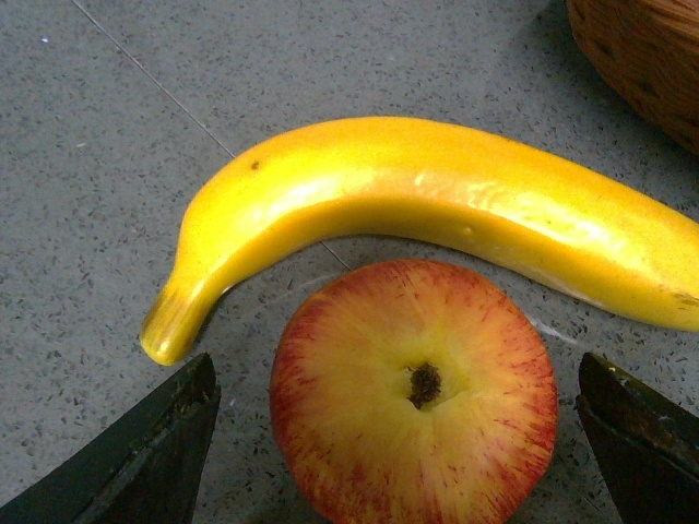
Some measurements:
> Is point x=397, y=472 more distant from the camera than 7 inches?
Nope.
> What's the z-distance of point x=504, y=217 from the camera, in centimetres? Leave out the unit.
13.5
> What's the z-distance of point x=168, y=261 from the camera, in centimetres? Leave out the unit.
17.1
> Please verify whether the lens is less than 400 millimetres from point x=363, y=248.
Yep.
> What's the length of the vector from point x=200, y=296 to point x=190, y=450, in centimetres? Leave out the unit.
7.0
